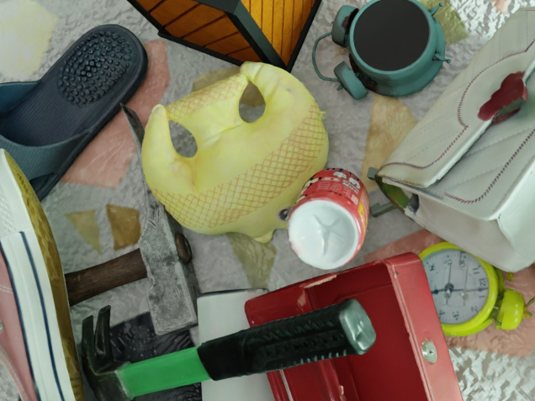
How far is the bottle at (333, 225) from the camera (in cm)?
63.9
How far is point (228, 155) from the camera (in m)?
0.652
